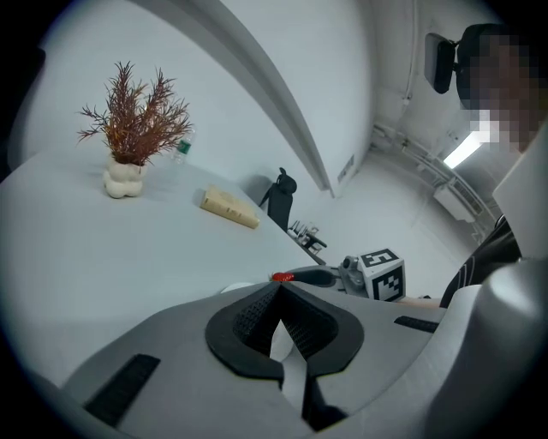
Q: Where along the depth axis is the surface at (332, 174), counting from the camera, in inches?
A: 74 inches
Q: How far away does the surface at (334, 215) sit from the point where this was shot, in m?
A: 2.89 metres
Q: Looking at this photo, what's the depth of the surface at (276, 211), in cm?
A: 110 centimetres
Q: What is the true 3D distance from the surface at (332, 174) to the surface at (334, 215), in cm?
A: 127 centimetres
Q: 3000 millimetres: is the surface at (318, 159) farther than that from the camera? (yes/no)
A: no
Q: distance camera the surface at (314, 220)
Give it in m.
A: 3.03 metres
